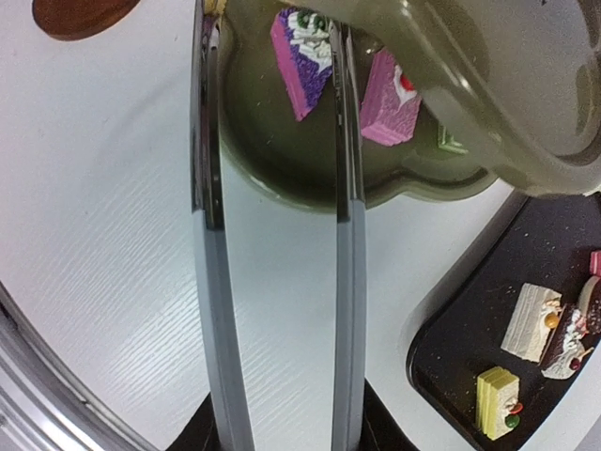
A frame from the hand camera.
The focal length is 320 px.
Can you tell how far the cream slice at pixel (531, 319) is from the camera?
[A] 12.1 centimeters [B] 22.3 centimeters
[B] 22.3 centimeters
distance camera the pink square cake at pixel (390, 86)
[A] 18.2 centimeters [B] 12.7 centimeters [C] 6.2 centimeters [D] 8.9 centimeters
[A] 18.2 centimeters
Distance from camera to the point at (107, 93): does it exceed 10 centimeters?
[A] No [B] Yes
[B] Yes
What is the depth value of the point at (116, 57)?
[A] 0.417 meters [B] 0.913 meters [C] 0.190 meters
[C] 0.190 meters
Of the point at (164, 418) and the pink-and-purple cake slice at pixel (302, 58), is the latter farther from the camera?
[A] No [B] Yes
[A] No
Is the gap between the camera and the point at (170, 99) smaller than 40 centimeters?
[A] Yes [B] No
[A] Yes
